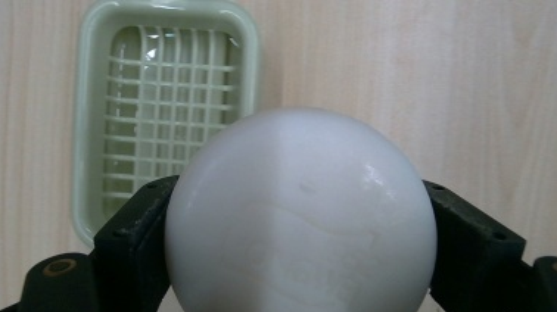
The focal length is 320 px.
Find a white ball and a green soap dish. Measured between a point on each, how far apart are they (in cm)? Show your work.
White ball: at (299, 242), depth ≈ 6.7 cm
Green soap dish: at (170, 52), depth ≈ 16.2 cm
Difference across the image ≈ 9.5 cm
Depth difference = 16.2 − 6.7 = 9.5 cm
Distance = √(difference across the image² + depth difference²) = √(9.5² + 9.5²) = 13.4 cm
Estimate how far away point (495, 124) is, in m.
0.174
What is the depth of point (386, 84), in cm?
17.5
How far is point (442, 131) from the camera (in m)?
0.175
